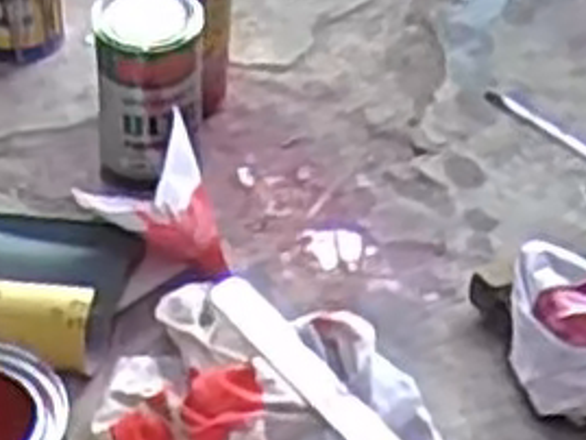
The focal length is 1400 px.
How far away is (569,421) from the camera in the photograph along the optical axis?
80.8 cm

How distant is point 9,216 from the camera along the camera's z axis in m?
0.922

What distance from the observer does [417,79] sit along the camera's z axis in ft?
3.568

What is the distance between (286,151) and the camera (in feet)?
3.332

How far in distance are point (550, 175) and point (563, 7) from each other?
231mm

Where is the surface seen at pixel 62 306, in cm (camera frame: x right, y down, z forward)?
(-13.2, 4.9, 79.7)

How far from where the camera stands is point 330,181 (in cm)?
100.0

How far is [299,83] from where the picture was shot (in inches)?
42.37

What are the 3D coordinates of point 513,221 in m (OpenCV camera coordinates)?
(0.149, 0.001, 0.961)

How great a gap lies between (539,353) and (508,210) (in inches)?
6.61

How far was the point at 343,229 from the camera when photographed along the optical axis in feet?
3.126

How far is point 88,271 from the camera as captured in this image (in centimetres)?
89.5

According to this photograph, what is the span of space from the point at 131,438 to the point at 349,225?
26.7 cm

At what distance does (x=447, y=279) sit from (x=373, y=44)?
27.3 centimetres

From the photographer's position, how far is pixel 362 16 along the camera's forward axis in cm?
116.3

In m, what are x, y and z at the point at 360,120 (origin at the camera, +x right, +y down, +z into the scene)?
(0.050, -0.073, 1.046)
